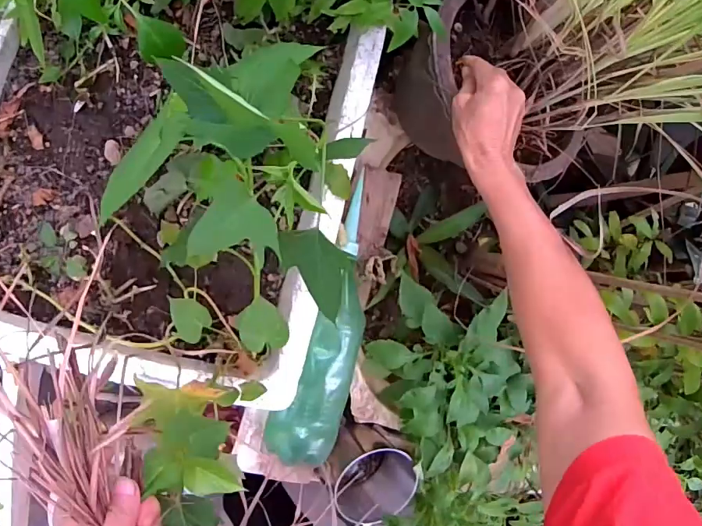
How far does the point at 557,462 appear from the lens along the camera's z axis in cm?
27.3

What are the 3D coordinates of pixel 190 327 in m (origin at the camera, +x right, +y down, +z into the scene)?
(-0.137, 0.056, 0.393)

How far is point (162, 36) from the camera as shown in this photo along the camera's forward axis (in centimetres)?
36.5

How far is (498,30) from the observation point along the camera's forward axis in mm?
572

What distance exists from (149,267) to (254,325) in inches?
7.19

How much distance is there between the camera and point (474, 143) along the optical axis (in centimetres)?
39.7

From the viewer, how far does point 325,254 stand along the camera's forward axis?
31.6 centimetres

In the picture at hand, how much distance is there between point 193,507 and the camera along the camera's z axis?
0.30m

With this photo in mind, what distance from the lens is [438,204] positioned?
79.4 cm

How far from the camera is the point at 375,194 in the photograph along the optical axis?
642 mm

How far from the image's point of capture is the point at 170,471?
0.29m

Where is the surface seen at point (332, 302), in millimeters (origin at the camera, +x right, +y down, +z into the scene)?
(-13, 27, 334)

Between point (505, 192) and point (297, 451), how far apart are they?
1.379ft

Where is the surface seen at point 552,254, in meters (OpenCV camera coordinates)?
(0.154, -0.007, 0.344)
